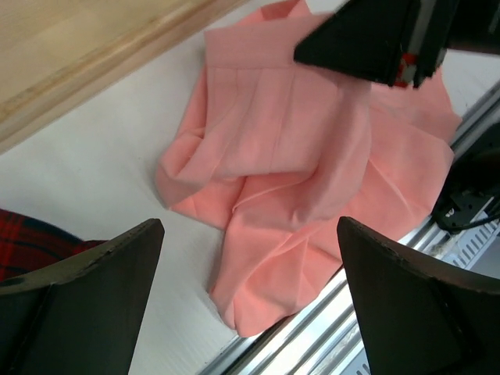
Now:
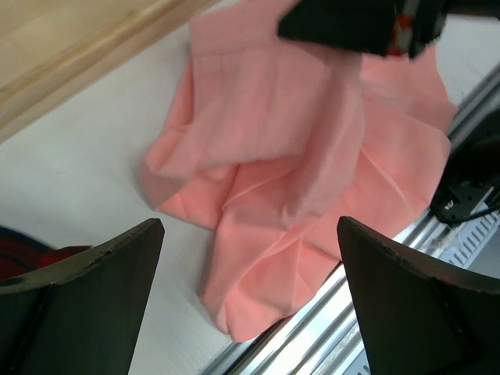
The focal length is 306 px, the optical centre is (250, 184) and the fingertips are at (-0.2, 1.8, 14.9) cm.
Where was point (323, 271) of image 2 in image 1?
[327, 272]
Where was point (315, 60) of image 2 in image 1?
[328, 83]
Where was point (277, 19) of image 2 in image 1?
[294, 44]
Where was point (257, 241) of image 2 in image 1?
[264, 242]
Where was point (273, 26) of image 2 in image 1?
[290, 51]
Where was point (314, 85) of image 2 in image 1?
[327, 106]
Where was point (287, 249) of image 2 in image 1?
[292, 250]
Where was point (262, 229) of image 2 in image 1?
[270, 230]
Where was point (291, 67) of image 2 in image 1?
[306, 89]
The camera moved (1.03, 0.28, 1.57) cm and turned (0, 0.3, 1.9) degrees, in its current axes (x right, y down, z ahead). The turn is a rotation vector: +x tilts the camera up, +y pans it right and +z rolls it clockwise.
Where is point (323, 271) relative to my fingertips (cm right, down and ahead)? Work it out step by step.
In image 1: (327, 272)
Lens distortion: small
Without the rotation = (327, 272) rotated by (0, -0.3, -1.9) degrees = (328, 269)
Shift in x = 328 − 323 = 5 px, too small to triangulate
Depth ≈ 36.2 cm
Right of the camera ≈ 8.8 cm
Down from the camera ≈ 10.4 cm
Offset = (right, down, depth) − fingertips = (8.8, 10.4, 36.2) − (-0.2, 1.8, 14.9) = (9.0, 8.6, 21.3) cm
Between the fingers? no
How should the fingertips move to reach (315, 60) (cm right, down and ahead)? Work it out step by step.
In image 1: (328, 83)
Lens distortion: too large to triangulate
Depth ≈ 21.8 cm
Right of the camera = (x − centre x) × depth ÷ focal length = (315 − 250) × 21.8 ÷ 306 = 4.6 cm
Down from the camera = (y − centre y) × depth ÷ focal length = (60 − 184) × 21.8 ÷ 306 = -8.8 cm
Offset = (right, down, depth) − fingertips = (4.6, -8.8, 21.8) − (-0.2, 1.8, 14.9) = (4.8, -10.6, 6.9) cm
Between the fingers? no
